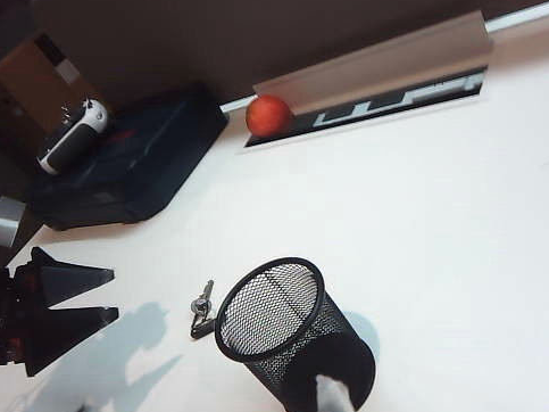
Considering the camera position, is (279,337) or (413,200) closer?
(279,337)

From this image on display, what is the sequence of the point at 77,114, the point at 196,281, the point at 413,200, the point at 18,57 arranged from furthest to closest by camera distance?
the point at 18,57
the point at 77,114
the point at 196,281
the point at 413,200

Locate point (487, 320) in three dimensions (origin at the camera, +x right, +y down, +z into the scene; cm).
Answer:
(15.6, 8.4, 38.7)

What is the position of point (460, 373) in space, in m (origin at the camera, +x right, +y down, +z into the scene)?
(0.130, 0.118, 0.367)

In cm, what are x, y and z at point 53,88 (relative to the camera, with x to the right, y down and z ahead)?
(-133.1, -71.0, 309.8)

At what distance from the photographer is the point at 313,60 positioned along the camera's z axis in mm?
811

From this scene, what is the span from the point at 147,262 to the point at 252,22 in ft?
1.306

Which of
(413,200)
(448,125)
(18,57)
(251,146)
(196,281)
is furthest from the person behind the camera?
(18,57)

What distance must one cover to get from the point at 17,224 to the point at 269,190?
34.0 cm

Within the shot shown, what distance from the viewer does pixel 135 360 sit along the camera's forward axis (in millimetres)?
576

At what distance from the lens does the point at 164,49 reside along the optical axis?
91.5cm

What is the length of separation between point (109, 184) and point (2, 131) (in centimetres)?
278.2

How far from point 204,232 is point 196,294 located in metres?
0.117

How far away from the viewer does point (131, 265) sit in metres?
0.745

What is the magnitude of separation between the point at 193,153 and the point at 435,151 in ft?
1.463

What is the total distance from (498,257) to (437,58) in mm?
357

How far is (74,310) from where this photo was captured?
442mm

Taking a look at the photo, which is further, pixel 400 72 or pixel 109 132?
pixel 109 132

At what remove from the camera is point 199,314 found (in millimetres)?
572

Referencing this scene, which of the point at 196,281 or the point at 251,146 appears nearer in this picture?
the point at 196,281

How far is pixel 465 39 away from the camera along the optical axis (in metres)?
0.657

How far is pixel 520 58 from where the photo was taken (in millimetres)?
611

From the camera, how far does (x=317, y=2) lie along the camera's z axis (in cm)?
73.4
